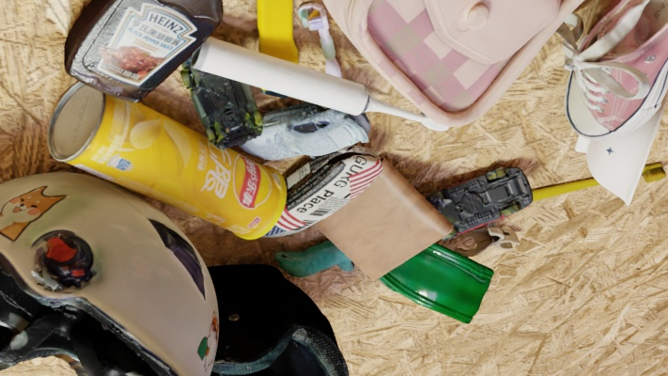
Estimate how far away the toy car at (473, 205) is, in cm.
90.3
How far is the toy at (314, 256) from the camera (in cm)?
96.0
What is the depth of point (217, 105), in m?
0.685
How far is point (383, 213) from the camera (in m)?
0.864
